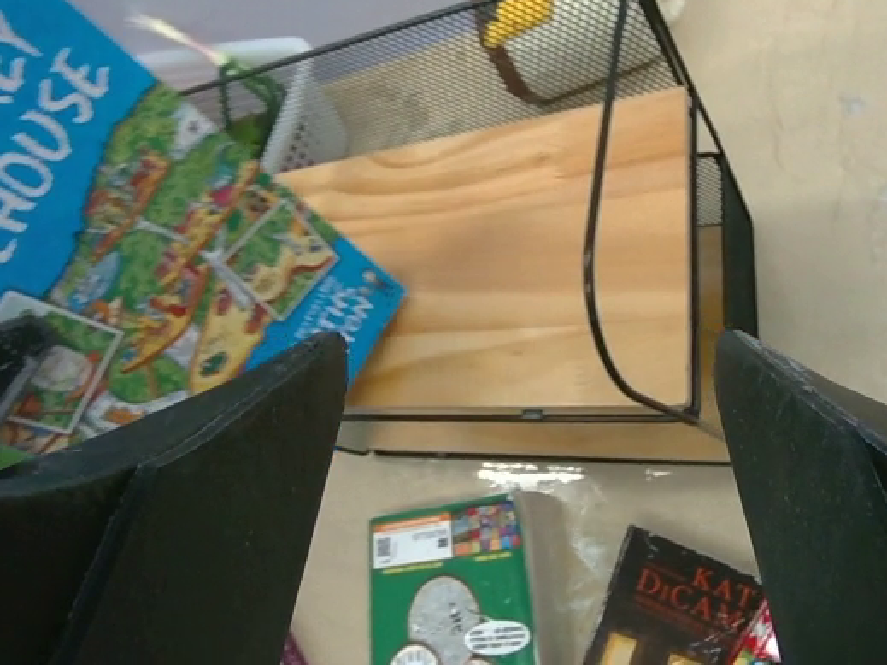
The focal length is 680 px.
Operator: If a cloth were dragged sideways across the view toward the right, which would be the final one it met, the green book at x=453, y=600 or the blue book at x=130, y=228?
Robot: the green book
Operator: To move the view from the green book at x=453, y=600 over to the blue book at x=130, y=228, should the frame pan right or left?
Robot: left
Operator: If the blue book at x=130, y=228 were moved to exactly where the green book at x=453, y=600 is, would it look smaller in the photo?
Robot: yes
